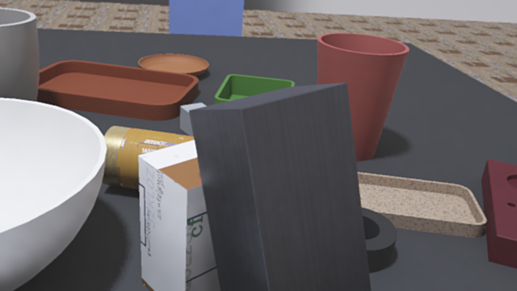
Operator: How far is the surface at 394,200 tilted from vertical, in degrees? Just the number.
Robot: 90
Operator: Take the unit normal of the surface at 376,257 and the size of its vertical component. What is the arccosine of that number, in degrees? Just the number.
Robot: 90
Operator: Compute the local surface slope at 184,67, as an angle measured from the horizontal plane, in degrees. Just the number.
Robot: 2
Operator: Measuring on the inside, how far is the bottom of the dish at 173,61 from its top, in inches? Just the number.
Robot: 0.4
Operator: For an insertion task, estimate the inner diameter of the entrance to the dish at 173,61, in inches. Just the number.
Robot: 3.8
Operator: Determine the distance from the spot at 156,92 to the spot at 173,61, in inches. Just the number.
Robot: 5.3
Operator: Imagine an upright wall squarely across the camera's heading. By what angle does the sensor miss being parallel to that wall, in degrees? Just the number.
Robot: 25
